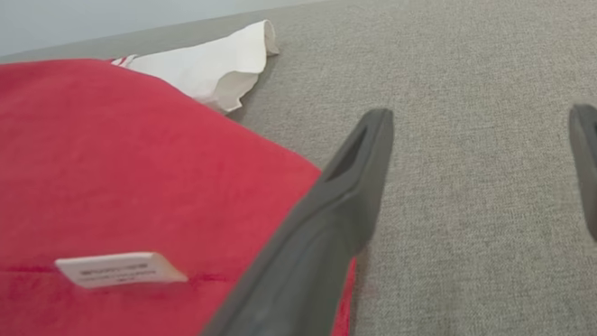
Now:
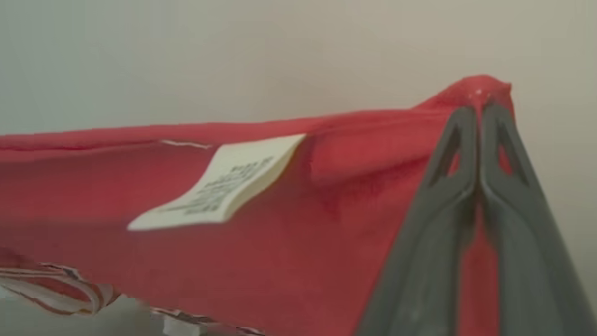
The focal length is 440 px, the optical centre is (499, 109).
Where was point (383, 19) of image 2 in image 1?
out of view
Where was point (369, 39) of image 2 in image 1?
out of view
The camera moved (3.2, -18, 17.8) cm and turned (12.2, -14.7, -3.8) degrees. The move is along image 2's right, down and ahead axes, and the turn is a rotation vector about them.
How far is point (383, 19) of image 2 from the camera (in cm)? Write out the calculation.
Same point in image 1: out of view, so can't triangulate
Estimated depth ≈ 39.2 cm
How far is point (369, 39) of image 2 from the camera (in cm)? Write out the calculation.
Same point in image 1: out of view, so can't triangulate
Estimated depth ≈ 40.2 cm
